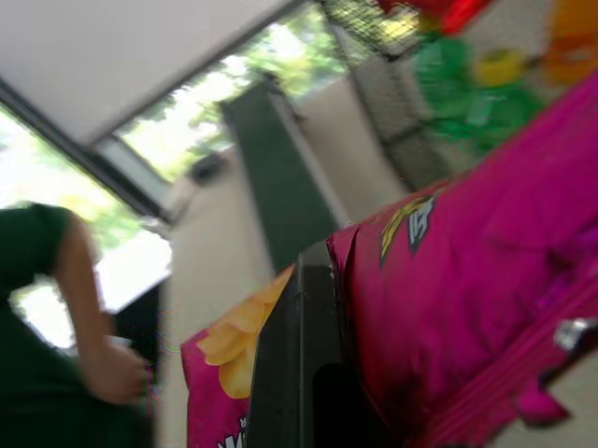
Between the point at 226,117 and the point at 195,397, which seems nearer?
the point at 195,397

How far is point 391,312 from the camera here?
65mm

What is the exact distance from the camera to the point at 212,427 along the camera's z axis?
0.092 metres

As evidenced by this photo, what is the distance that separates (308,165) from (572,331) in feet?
1.230

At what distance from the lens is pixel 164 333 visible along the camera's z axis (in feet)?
1.620

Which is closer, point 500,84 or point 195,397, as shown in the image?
point 195,397

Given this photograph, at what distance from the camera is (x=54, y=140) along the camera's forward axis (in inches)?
34.56

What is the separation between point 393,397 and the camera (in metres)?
0.062

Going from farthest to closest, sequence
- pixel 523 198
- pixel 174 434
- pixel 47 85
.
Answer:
1. pixel 47 85
2. pixel 174 434
3. pixel 523 198

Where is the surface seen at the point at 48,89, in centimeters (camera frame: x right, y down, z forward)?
(-55.7, -30.5, 80.5)

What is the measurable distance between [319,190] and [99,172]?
2.647 ft

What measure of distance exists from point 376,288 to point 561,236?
3.1cm

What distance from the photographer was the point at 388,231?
0.075m

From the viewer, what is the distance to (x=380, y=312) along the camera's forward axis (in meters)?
0.066

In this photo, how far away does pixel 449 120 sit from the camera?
0.325 meters

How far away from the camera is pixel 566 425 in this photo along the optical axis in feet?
0.343

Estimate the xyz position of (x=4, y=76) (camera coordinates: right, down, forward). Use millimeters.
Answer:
(-627, -320, 771)

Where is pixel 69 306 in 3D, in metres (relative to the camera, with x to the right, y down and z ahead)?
(-0.359, 0.125, 0.570)

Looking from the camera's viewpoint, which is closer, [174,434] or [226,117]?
[174,434]

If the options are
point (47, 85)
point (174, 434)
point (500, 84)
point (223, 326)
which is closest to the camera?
point (223, 326)

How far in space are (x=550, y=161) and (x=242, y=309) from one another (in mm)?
91

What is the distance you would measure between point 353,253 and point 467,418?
0.124ft

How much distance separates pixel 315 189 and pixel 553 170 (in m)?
0.329
